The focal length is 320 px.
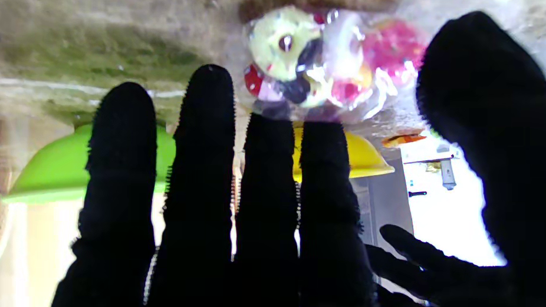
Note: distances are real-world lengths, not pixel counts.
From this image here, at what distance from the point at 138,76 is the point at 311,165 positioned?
8.1 cm

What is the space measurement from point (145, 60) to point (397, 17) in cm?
9.0

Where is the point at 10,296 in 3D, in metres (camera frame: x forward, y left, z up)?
(0.379, 0.332, -0.181)

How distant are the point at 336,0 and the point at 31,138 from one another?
233mm

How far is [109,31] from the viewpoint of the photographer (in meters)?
0.095

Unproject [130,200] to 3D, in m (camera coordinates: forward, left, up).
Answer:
(0.082, 0.038, -0.012)

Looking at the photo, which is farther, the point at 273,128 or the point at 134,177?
the point at 273,128

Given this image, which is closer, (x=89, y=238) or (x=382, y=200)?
(x=89, y=238)

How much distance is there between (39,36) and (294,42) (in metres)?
0.080

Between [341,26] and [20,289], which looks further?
[20,289]

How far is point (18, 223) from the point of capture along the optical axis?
0.411 m

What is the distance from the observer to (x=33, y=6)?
0.079 meters

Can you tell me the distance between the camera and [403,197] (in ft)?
4.295

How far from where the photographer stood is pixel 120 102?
87 millimetres

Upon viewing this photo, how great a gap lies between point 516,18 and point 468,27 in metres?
0.074

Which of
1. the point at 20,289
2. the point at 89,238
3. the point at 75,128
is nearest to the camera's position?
the point at 89,238

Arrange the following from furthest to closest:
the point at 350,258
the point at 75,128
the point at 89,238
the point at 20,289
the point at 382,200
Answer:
the point at 382,200
the point at 20,289
the point at 75,128
the point at 350,258
the point at 89,238

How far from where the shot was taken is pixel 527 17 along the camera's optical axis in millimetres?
121

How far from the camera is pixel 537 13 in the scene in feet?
0.391

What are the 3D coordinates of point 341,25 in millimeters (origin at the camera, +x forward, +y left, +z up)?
(99, -20, 39)

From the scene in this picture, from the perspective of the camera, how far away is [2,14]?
0.264 ft

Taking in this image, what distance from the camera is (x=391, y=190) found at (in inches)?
50.37
